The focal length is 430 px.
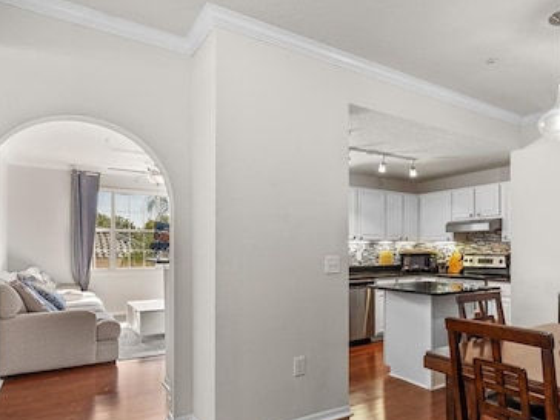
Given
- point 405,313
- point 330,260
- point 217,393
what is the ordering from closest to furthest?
point 217,393
point 330,260
point 405,313

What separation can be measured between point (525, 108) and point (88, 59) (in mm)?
3876

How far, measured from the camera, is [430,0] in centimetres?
257

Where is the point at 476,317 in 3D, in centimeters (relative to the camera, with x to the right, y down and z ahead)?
(112, 61, 228)

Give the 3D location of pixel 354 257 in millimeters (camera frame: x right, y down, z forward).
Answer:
(1217, 772, 6766)

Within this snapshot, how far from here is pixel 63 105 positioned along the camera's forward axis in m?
2.90

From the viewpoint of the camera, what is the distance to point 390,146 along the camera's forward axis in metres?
4.86

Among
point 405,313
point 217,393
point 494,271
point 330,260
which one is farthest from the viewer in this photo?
point 494,271

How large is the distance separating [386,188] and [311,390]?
15.3ft

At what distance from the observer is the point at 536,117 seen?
437 cm

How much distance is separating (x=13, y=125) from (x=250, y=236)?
1460mm

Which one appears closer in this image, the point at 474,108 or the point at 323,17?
the point at 323,17

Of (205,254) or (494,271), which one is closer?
(205,254)

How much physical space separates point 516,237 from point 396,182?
287 centimetres

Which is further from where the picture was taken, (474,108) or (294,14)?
(474,108)

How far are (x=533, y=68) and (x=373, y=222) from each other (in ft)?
11.6

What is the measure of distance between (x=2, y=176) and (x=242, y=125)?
469cm

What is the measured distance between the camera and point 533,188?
431 centimetres

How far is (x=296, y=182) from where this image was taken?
3043 millimetres

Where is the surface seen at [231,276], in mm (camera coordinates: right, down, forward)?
(-285, 424, 2762)

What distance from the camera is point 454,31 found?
9.45 ft

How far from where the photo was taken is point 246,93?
292 centimetres

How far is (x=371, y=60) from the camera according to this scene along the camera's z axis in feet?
11.1
